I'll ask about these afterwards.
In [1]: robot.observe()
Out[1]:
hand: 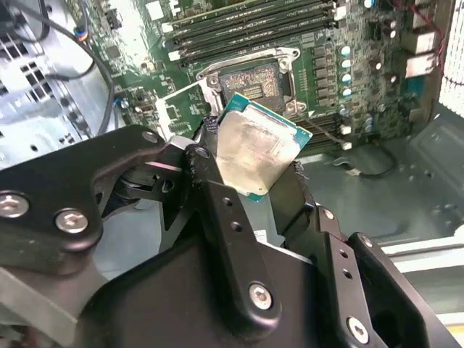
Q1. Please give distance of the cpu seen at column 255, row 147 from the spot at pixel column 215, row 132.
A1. 0.023 meters.

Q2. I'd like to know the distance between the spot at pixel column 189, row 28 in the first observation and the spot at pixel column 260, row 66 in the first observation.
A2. 0.074 meters.

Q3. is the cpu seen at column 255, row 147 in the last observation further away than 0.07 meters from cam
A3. Yes.

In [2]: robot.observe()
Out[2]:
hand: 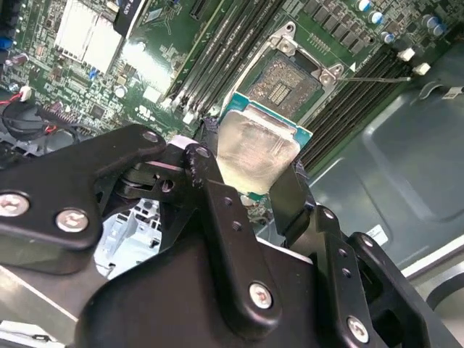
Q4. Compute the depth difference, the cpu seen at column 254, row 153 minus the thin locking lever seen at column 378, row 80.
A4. -0.104 meters.

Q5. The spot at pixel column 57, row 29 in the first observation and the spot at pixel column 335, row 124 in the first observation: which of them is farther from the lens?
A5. The spot at pixel column 335, row 124 in the first observation.

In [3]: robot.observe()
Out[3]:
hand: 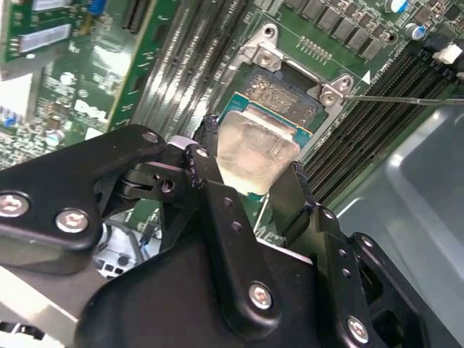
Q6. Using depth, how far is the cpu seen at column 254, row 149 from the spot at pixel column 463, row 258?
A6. 0.114 meters.

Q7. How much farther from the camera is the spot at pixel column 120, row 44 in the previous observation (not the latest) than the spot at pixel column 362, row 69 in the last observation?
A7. 0.066 meters.

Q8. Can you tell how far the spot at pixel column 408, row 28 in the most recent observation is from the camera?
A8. 0.156 meters.

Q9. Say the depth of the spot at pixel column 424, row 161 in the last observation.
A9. 0.182 meters.

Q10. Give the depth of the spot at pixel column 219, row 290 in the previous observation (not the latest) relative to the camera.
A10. 0.065 meters.

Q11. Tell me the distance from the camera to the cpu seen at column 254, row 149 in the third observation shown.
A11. 0.145 meters.

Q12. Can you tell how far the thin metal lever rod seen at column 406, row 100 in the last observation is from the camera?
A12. 0.175 meters.

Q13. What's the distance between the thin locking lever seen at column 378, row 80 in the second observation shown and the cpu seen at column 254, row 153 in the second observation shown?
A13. 0.173 meters.

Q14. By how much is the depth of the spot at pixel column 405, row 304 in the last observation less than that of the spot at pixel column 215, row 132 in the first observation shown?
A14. 0.047 meters.

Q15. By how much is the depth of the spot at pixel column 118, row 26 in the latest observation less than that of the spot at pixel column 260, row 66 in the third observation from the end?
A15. 0.118 meters.

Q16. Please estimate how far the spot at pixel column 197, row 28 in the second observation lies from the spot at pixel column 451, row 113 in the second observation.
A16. 0.206 meters.

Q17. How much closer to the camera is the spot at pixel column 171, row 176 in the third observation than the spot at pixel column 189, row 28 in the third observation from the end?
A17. 0.153 meters.

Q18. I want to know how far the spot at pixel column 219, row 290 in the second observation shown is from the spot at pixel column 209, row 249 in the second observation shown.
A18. 0.012 meters.

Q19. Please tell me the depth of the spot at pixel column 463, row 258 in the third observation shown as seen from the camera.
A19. 0.138 meters.

